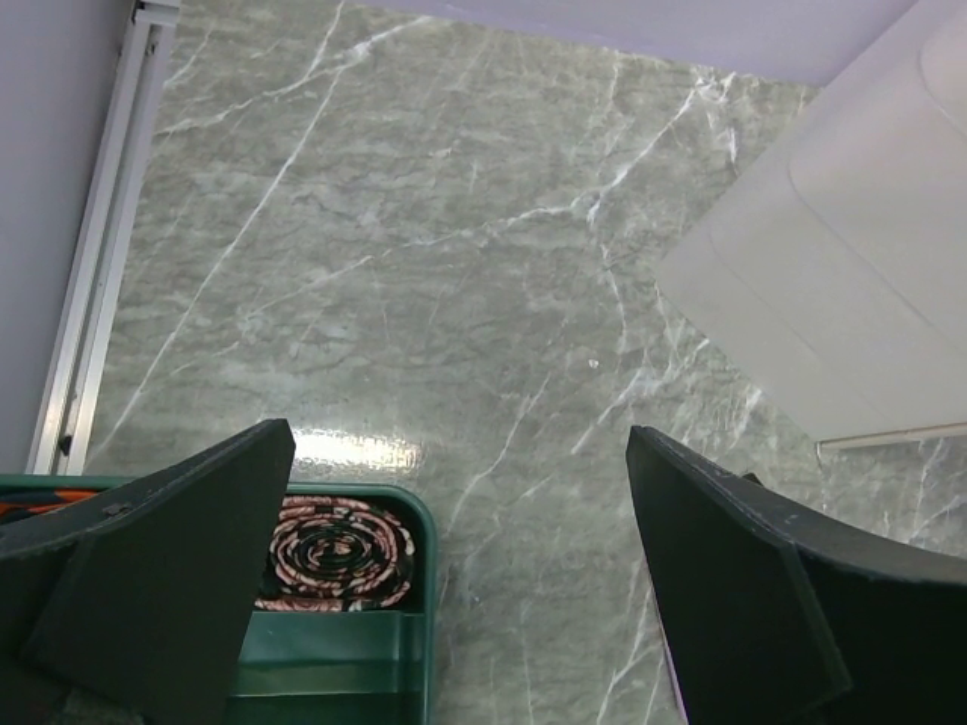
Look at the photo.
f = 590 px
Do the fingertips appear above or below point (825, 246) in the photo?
below
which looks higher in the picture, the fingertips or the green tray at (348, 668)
the fingertips
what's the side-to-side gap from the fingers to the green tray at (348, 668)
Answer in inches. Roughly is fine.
3 left
